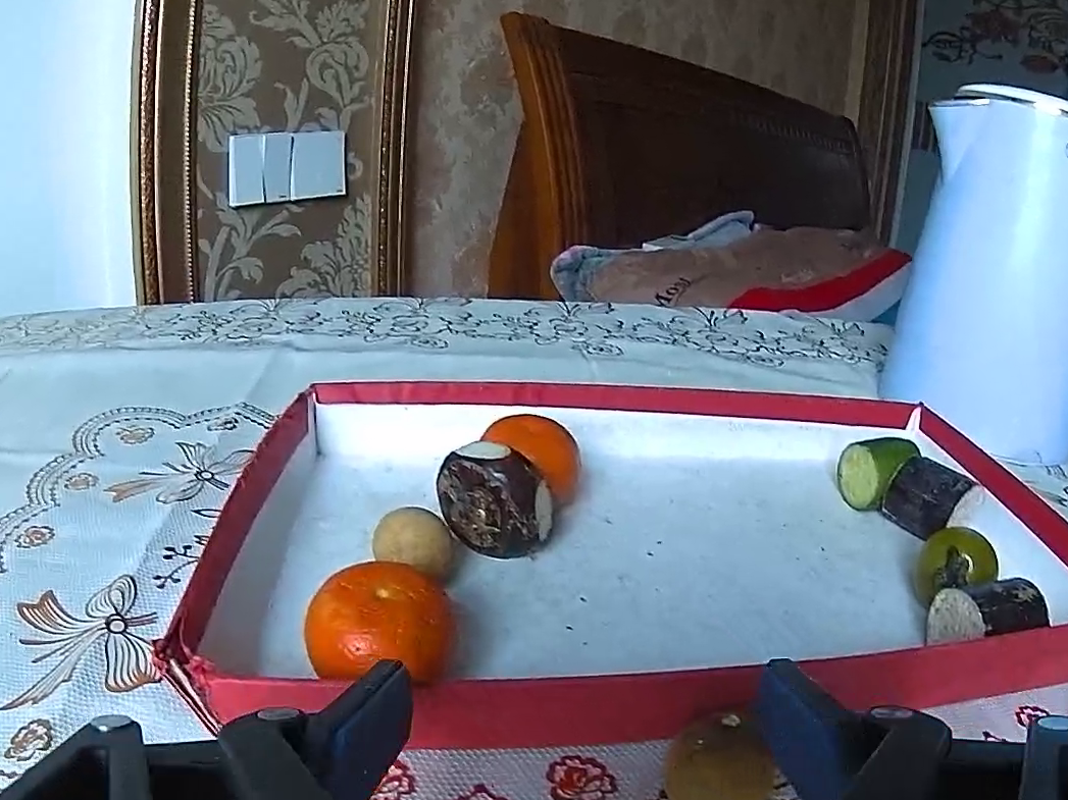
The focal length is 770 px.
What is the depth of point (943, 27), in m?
2.89
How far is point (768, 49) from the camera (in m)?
1.84
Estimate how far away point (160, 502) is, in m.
0.29
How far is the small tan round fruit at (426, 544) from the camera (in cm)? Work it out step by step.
Physical size ≈ 3.0 cm
Edge pixels: (376, 525), (458, 556)
Size in pixels = √((458 − 376)² + (556 − 525)²) = 88 px
Distance from the camera = focal length × physical size / size in pixels = 770 × 3.0 / 88 = 26.2 cm
